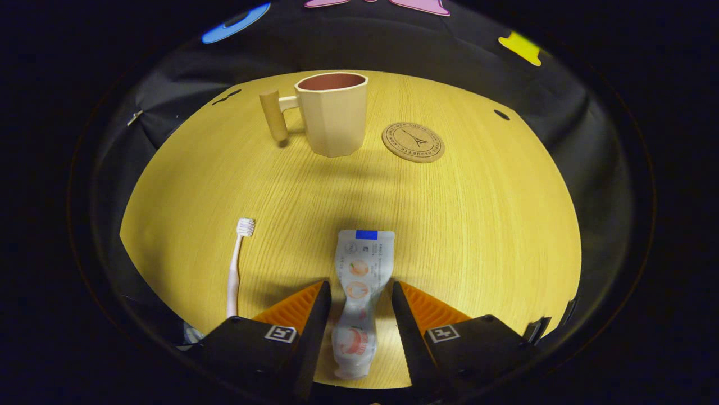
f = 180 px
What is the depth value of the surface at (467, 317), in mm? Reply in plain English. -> The surface at (467, 317) sits 74 millimetres from the camera.
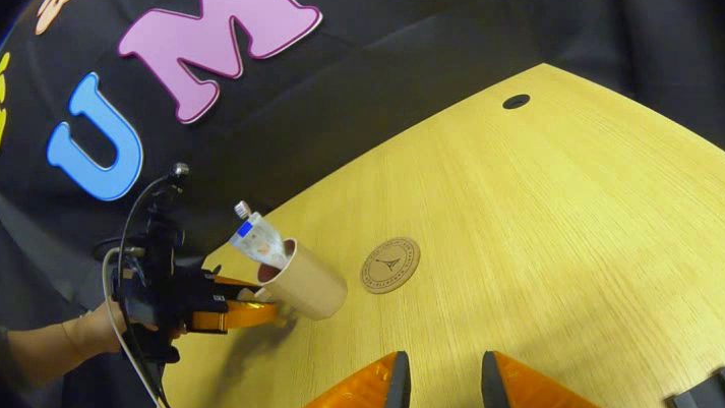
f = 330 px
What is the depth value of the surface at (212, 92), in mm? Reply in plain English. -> The surface at (212, 92) sits 590 millimetres from the camera.
